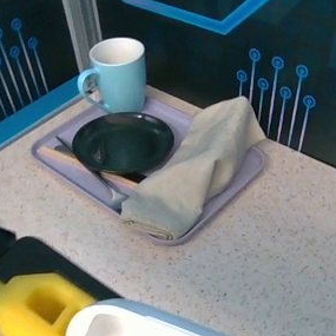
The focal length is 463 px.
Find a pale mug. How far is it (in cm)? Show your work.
Location: (118, 74)
Endpoints: (111, 39), (111, 112)
Size in pixels = 112 - 39 = 73 px
Physical size ≈ 11.1 cm
Distance from the camera = focal length * physical size / size in pixels = 463 * 11.1 / 73 = 70.4 cm
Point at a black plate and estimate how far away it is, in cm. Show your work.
Location: (124, 145)
Endpoints: (72, 143), (172, 143)
Size in pixels = 172 - 72 = 100 px
Physical size ≈ 14.7 cm
Distance from the camera = focal length * physical size / size in pixels = 463 * 14.7 / 100 = 68.1 cm
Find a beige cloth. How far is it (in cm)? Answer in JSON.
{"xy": [193, 170], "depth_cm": 59.4}
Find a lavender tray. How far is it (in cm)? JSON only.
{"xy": [47, 151], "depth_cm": 70.3}
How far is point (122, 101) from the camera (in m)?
0.726
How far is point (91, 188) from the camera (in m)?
0.646
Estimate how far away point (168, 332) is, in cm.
10.8
